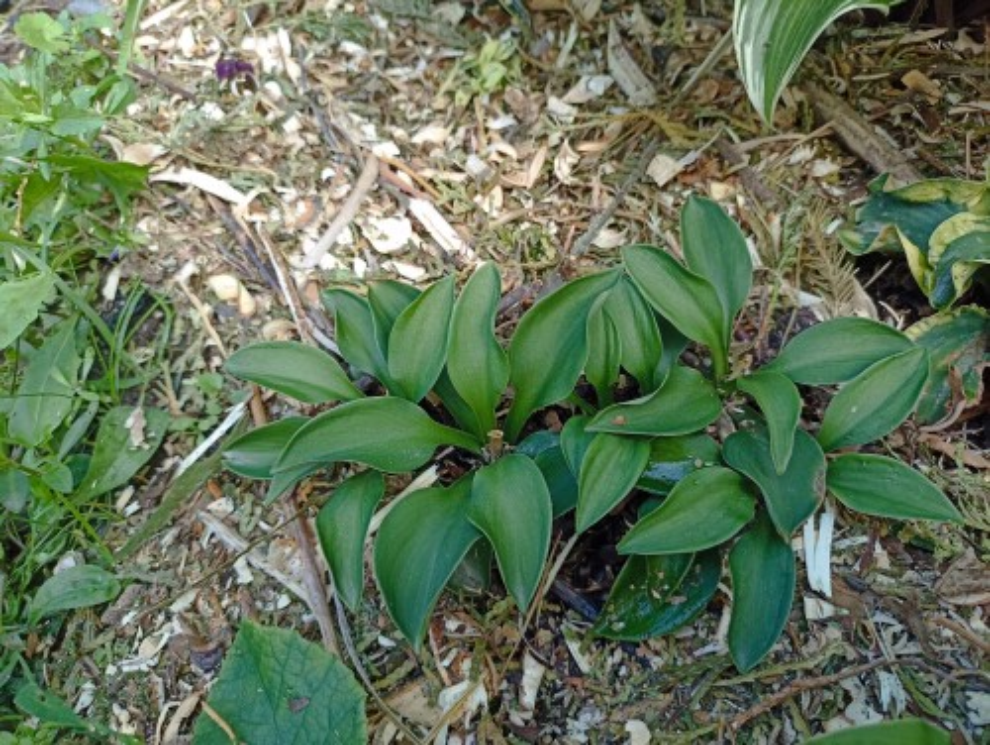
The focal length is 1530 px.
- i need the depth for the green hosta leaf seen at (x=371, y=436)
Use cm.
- ~68.9 cm
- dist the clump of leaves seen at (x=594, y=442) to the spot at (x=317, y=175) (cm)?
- ~27.0 cm
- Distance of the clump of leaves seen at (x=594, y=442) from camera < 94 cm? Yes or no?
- yes
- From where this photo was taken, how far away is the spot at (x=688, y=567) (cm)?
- ~67.9 cm
